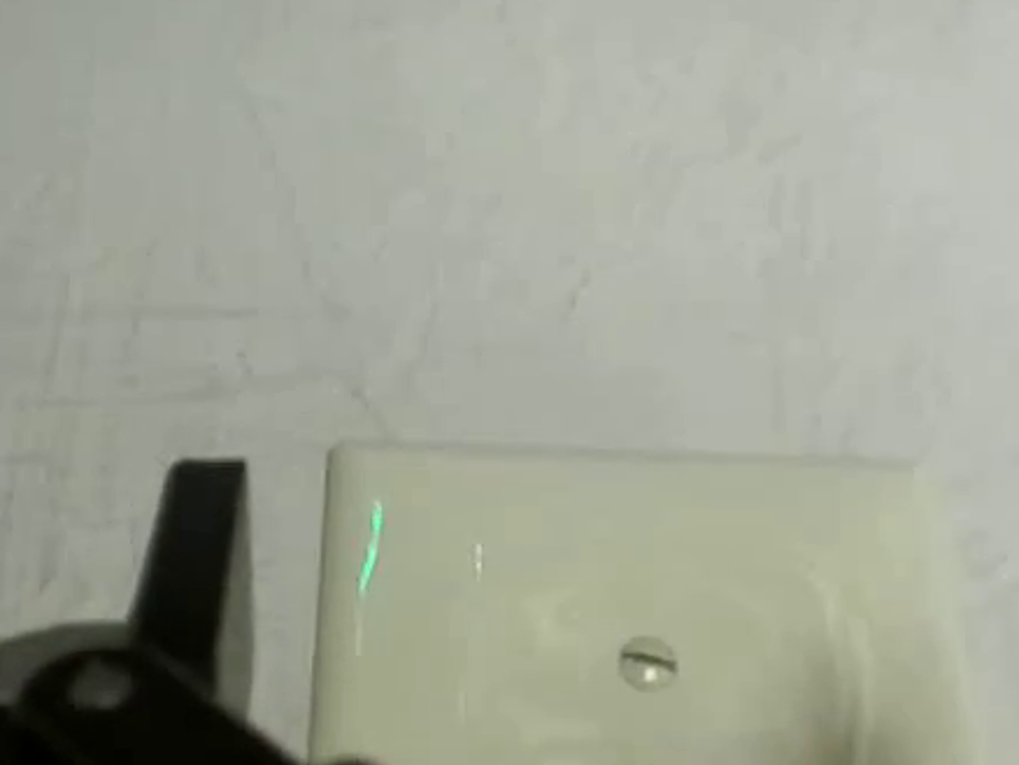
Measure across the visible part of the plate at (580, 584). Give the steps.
Physical size: about 7.9 cm
Opposite edges: (313, 674), (971, 696)
Apparent size = sqrt((971 - 313)^2 + (696 - 674)^2) = 658 px
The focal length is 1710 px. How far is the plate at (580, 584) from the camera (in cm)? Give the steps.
Depth = focal length * physical size / apparent size = 1710 * 7.9 / 658 = 20.5 cm
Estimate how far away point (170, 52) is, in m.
0.271
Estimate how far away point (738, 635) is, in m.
0.209
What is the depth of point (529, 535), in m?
0.218
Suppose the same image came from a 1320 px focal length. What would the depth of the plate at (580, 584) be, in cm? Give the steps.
Depth = focal length * physical size / apparent size = 1320 * 7.9 / 658 = 15.8 cm
